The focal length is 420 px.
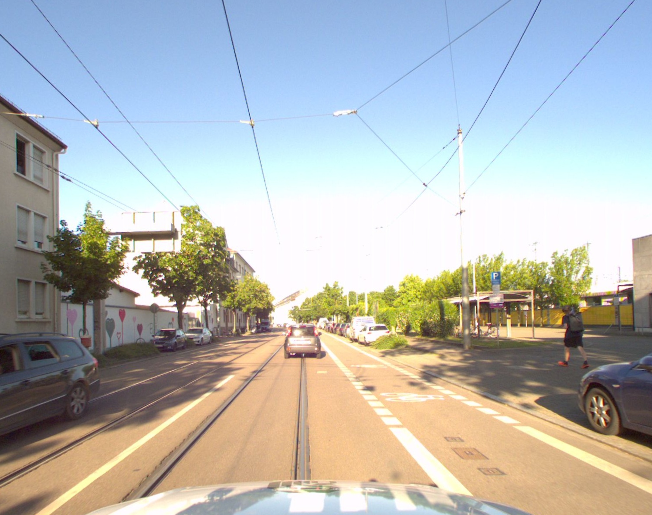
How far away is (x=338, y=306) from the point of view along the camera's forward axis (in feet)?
214

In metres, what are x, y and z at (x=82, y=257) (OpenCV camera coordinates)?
(-9.93, 0.00, 16.65)

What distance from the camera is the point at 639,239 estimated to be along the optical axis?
105 ft

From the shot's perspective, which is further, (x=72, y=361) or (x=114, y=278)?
(x=114, y=278)

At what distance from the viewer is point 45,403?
5.72 meters

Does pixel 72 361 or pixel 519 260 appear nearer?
pixel 72 361

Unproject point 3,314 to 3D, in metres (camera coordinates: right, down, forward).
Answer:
(-13.03, 2.24, 15.97)

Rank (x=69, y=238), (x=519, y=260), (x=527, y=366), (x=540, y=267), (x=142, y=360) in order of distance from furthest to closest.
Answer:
(x=519, y=260)
(x=540, y=267)
(x=142, y=360)
(x=69, y=238)
(x=527, y=366)

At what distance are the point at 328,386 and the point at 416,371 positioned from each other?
4709 mm

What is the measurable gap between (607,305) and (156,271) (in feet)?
133

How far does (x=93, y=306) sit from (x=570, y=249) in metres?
42.6

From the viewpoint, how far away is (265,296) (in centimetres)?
7187

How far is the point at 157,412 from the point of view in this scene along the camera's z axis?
7.01 meters

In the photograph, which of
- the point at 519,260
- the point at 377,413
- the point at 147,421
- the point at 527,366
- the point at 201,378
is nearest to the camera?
the point at 147,421

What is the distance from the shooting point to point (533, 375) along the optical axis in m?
10.9

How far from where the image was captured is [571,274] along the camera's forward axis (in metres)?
42.9

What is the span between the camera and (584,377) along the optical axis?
616cm

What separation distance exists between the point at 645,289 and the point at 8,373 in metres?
37.0

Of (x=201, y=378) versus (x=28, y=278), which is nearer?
(x=201, y=378)

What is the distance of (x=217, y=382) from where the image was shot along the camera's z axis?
10.6 m

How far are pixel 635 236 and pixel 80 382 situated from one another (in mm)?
36805

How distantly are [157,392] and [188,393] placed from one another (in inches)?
32.8

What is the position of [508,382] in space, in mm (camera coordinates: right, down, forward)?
(4333, 2972, 10119)
